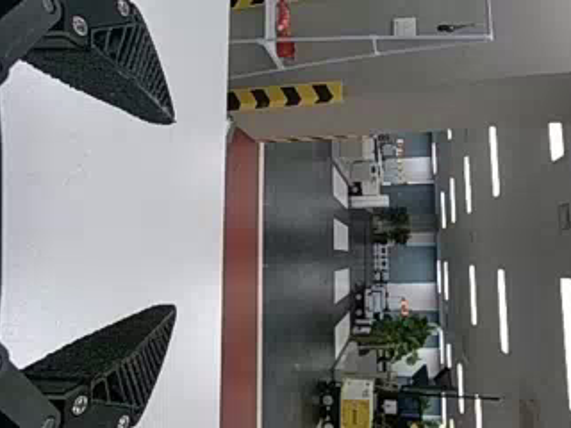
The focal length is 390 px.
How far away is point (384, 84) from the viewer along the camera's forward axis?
2.113m

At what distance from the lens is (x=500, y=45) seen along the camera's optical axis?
1939 millimetres

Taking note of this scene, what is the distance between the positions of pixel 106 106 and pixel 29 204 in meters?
0.131

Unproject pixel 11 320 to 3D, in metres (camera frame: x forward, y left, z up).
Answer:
(0.310, 0.203, -0.079)

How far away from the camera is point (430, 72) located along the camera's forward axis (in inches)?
80.11

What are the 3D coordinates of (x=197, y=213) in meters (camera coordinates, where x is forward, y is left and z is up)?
(0.572, 0.125, 0.001)

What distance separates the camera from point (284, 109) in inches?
94.76

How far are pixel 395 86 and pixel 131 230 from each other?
6.470 ft

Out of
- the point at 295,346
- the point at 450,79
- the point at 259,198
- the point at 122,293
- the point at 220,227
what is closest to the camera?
the point at 122,293

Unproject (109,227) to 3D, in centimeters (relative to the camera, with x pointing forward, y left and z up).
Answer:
(40.7, 17.5, -1.3)

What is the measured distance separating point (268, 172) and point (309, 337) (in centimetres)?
236.3

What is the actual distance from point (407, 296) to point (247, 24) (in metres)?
9.965

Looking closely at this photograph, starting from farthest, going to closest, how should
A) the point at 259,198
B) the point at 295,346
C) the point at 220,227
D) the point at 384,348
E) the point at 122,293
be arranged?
the point at 384,348
the point at 295,346
the point at 259,198
the point at 220,227
the point at 122,293

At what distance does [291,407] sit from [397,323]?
5596mm

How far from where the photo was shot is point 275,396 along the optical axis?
11.452 feet

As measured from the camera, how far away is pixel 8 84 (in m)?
0.310

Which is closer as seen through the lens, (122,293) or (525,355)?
(122,293)

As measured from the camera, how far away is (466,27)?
2.004 meters

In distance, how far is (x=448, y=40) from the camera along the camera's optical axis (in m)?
2.030

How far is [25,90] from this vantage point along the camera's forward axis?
0.324 metres

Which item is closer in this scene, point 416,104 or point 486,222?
point 416,104

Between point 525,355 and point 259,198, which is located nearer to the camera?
point 259,198

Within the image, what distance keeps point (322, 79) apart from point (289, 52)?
0.238 meters
